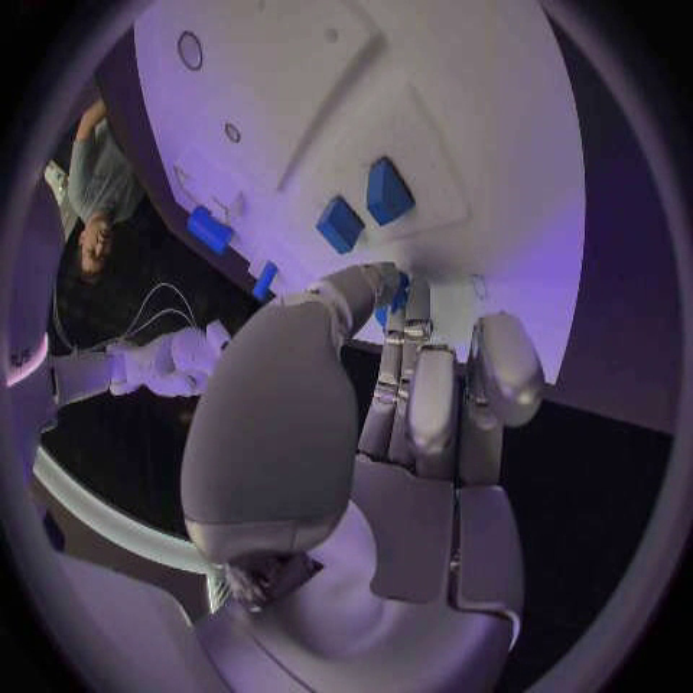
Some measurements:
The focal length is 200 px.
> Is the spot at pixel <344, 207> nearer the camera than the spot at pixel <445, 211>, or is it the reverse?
The spot at pixel <445, 211>
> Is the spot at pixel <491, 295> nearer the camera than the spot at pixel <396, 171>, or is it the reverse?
The spot at pixel <396, 171>
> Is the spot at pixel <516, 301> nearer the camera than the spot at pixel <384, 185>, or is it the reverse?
The spot at pixel <384, 185>
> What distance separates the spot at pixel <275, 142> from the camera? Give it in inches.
3.2 inches
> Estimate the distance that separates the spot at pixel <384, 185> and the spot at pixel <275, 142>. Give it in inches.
2.7 inches
